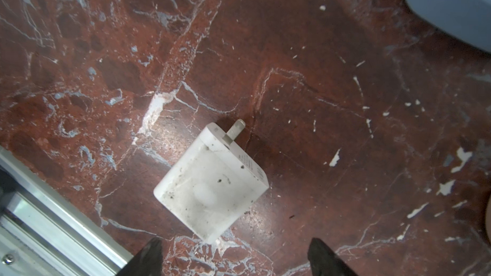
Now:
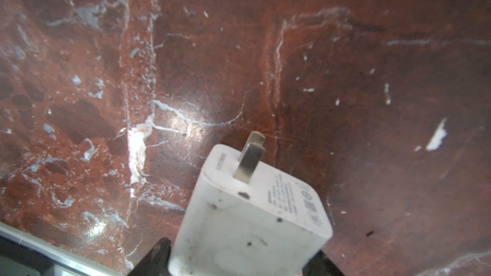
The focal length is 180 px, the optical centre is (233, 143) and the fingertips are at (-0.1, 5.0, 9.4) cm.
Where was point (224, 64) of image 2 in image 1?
[234, 77]
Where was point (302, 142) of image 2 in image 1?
[265, 139]
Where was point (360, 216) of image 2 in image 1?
[288, 201]
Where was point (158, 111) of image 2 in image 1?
[182, 89]
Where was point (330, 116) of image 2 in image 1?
[284, 128]
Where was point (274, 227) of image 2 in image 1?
[238, 171]
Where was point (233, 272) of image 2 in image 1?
[202, 202]
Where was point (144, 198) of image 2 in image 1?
[142, 148]
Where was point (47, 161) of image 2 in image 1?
[74, 94]
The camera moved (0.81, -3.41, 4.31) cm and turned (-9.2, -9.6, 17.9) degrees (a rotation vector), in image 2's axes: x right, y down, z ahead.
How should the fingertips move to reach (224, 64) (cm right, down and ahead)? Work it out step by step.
Match in image 1: (234, 77)
Lens distortion: small, but non-square pixels can throw off triangulation
Depth ≈ 7.7 cm
Right of the camera ≈ -0.4 cm
Down from the camera ≈ -3.2 cm
Offset = (right, down, depth) − fingertips = (-0.4, -3.2, 7.7) − (-0.1, 5.0, 9.4) = (-0.3, -8.2, -1.7) cm
Between the fingers? no
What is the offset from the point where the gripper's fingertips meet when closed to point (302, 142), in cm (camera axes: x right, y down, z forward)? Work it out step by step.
Match in image 1: (265, 139)
Lens distortion: small
Corrected for the turn = (265, 139) rotated by (9.2, 9.6, -17.9) degrees = (290, 94)
Shift in y = 94 − 142 = -48 px
Pixels from centre = 94 − 143 = -49 px
Depth = (focal length × move down − pixels from centre × move ahead) ÷ shift = (180 × (-3.41) − (-49) × 4.31) ÷ (-48) = (-613.8 − (-211.19)) ÷ (-48) = -402.61 ÷ (-48) = 8.4 cm
Right of the camera = (x − centre x) × depth ÷ focal length = (302 − 233) × 8.4 ÷ 180 = 3.2 cm
Down from the camera = (y − centre y) × depth ÷ focal length = (142 − 143) × 8.4 ÷ 180 = 0.0 cm
Offset = (right, down, depth) − fingertips = (3.2, 0.0, 8.4) − (-0.1, 5.0, 9.4) = (3.3, -5.0, -1.0) cm
Between the fingers? no
